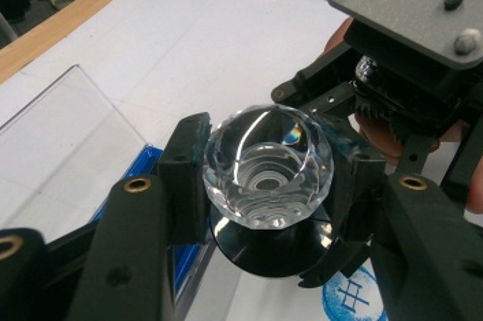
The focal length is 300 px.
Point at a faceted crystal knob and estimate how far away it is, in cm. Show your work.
Location: (267, 167)
Endpoints: (268, 105), (268, 228)
Size in pixels = 228 - 105 = 123 px
Physical size ≈ 4.1 cm
Distance from the camera = focal length × physical size / size in pixels = 300 × 4.1 / 123 = 10.0 cm
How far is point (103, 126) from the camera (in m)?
0.23
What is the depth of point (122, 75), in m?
0.34
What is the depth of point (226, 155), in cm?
9.8
